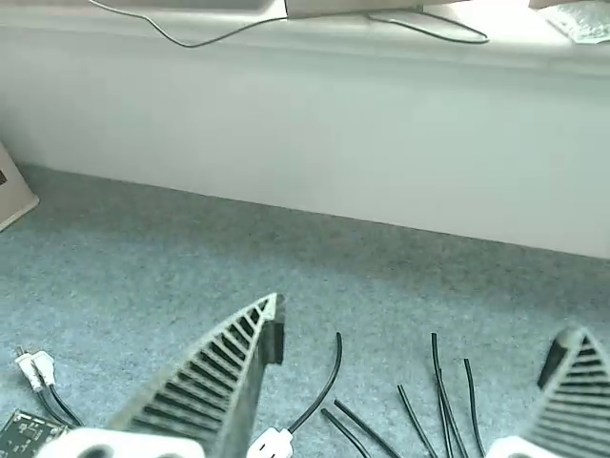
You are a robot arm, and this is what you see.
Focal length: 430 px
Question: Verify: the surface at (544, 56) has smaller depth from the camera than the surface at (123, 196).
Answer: yes

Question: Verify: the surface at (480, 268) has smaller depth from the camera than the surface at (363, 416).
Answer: no

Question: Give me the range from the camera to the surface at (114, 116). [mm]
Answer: ~614 millimetres

